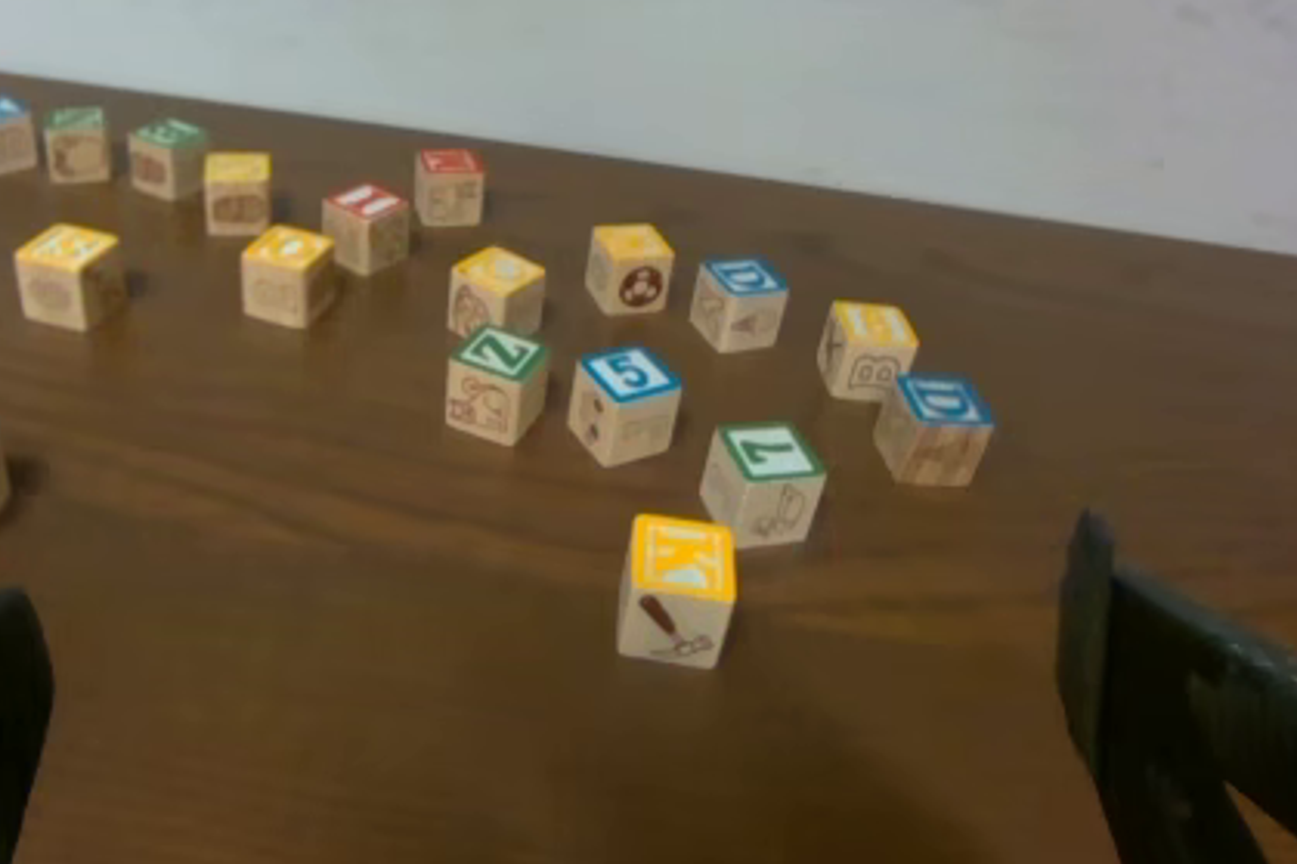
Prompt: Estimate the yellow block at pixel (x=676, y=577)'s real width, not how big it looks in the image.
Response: 3.2cm

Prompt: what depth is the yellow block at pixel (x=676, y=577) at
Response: 29.0cm

